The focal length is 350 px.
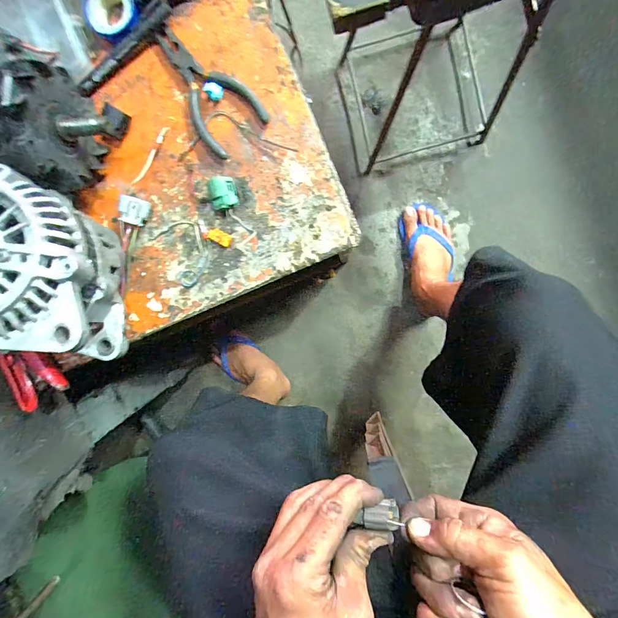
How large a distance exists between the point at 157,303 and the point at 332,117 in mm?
642

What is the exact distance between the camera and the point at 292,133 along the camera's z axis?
1.146ft

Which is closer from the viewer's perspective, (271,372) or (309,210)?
(309,210)

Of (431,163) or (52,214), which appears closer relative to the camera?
(52,214)

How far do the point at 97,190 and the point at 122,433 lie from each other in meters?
0.766

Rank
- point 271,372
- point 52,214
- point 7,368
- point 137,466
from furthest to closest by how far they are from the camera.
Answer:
point 137,466
point 271,372
point 7,368
point 52,214

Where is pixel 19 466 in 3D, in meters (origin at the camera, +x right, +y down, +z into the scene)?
(-0.331, 0.180, 0.401)

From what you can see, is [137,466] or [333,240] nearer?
[333,240]

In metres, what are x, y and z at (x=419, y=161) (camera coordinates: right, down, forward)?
(0.253, -0.337, 0.800)

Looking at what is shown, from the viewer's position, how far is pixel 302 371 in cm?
88.7

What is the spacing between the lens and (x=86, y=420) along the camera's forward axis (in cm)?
50.2

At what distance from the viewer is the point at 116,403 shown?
572mm

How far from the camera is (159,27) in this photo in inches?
13.43

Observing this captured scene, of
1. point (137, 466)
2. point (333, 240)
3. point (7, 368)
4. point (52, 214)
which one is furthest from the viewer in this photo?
point (137, 466)

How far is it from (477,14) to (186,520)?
1.350 metres

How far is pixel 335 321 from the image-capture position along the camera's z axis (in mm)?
864

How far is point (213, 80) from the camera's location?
0.344 meters

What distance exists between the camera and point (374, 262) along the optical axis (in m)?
0.836

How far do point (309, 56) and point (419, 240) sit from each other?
48.9 centimetres

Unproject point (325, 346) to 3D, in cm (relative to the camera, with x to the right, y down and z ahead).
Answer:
(4.2, 9.4, 87.7)

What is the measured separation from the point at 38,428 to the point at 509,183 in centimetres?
96.5

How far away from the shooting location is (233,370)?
0.847 meters

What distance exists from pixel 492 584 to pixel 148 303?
1.228 ft
